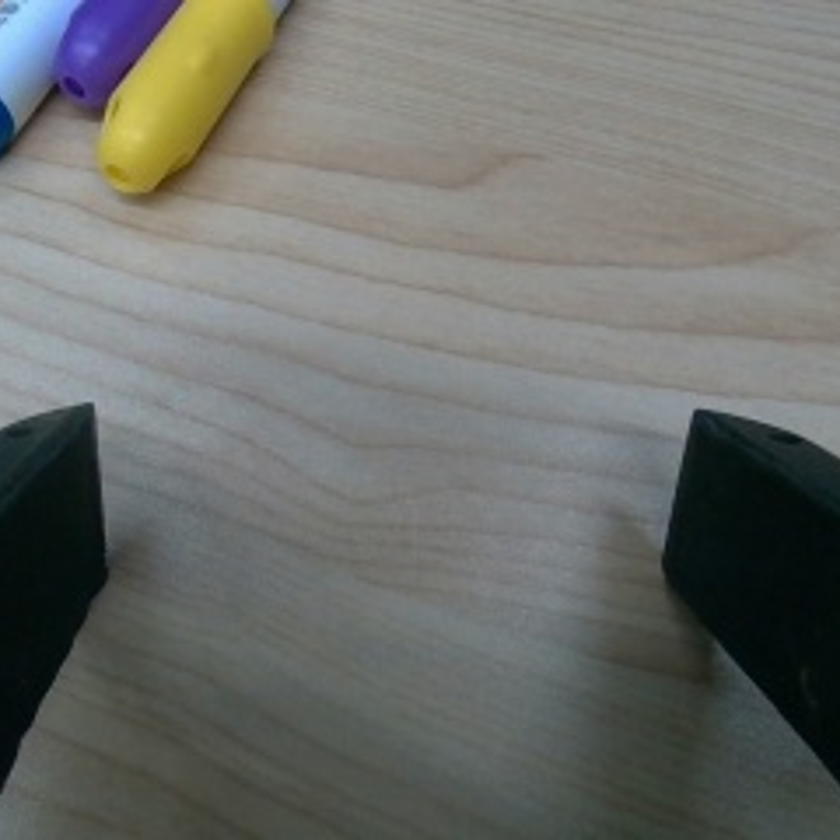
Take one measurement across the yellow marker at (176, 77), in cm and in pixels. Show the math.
Real size ≈ 1.6 cm
Opposite edges: (144, 55), (225, 111)
Size in the image = √((225 - 144)² + (111 - 55)²) = 98 px
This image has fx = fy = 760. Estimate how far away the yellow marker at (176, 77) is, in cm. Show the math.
Depth = focal length × real size / size in the image = 760 × 1.6 / 98 = 12.4 cm
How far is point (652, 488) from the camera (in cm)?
10.7
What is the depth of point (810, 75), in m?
0.148
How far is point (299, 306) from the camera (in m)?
0.123
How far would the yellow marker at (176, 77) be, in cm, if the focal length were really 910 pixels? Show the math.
Depth = focal length × real size / size in the image = 910 × 1.6 / 98 = 14.9 cm
